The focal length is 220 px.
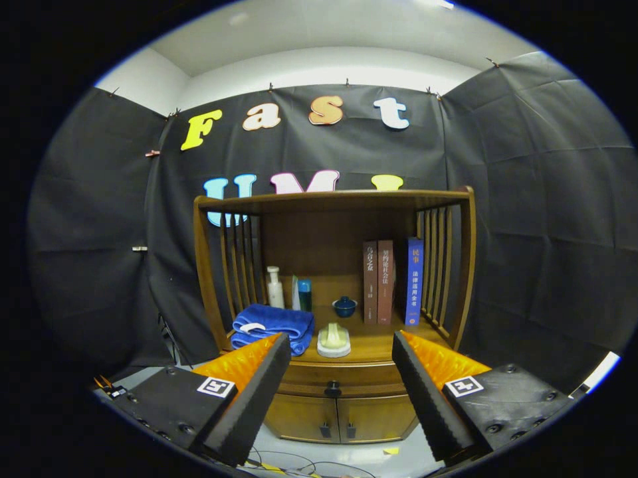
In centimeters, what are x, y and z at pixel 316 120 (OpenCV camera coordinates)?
(-3.4, -76.1, 105.1)

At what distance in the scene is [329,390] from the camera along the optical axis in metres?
0.353

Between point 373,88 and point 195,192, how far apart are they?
1.294 meters

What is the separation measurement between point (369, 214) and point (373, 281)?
0.885ft

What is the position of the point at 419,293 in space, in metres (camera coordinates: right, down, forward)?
(0.256, 0.160, 0.501)

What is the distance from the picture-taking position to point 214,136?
108.5 cm

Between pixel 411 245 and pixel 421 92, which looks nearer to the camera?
pixel 411 245

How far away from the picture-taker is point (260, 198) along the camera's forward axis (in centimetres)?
38.4

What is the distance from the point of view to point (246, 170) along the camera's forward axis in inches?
42.39

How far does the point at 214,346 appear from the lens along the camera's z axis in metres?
1.182

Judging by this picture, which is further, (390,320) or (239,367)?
(390,320)

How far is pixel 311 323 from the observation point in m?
0.549

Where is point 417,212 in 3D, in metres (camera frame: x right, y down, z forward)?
(0.317, -0.101, 0.650)

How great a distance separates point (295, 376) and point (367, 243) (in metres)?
0.406

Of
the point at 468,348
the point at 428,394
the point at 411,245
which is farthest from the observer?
the point at 468,348

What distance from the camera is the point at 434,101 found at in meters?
0.962

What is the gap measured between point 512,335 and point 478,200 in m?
0.750

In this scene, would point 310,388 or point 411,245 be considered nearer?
point 310,388

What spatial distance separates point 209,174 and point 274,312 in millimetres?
992

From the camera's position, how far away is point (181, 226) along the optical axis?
1.089m

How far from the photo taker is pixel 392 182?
39.76 inches

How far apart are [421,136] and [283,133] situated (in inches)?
30.04

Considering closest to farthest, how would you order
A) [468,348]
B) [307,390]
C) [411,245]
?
[307,390] → [411,245] → [468,348]
